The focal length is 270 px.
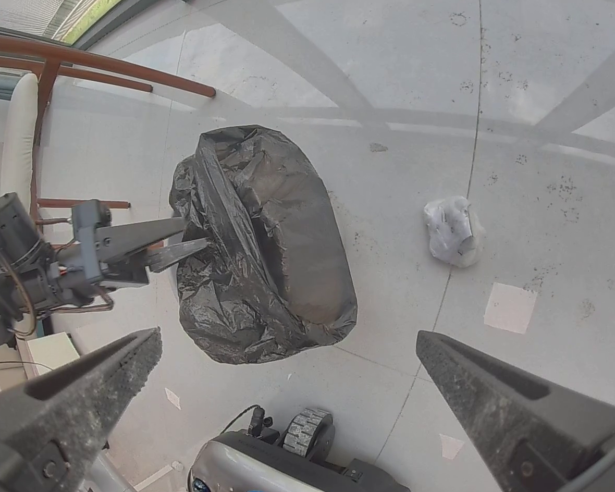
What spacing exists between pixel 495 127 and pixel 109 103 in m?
1.376

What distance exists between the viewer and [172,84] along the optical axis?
1.607 ft

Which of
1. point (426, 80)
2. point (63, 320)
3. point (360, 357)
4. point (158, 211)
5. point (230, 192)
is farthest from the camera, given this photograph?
point (63, 320)

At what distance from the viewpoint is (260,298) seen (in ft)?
0.896

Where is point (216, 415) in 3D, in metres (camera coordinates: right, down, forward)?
(-0.292, 0.571, 0.806)

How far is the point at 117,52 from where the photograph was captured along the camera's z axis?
2.821 ft

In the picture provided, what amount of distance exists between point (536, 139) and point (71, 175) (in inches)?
79.51

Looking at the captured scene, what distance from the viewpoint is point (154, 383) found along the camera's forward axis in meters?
0.999

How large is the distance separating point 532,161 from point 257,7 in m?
0.675

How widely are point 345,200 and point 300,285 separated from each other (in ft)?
0.824

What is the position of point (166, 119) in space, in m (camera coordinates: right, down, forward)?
(-0.437, -0.382, 0.708)

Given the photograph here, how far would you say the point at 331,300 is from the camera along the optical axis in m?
0.314

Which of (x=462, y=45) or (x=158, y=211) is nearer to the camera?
(x=462, y=45)

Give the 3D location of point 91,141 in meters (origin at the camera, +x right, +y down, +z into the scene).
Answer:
(-1.077, -0.488, 1.037)

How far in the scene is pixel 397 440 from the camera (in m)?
0.512

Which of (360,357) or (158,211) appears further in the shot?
(158,211)

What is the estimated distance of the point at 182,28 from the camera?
629 millimetres

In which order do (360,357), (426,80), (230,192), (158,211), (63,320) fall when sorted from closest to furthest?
(230,192) → (426,80) → (360,357) → (158,211) → (63,320)

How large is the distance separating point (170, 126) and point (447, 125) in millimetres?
737

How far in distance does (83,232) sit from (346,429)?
63.8 cm

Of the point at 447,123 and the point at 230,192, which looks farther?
the point at 447,123

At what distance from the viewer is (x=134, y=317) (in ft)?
3.223

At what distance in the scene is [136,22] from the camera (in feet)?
2.507
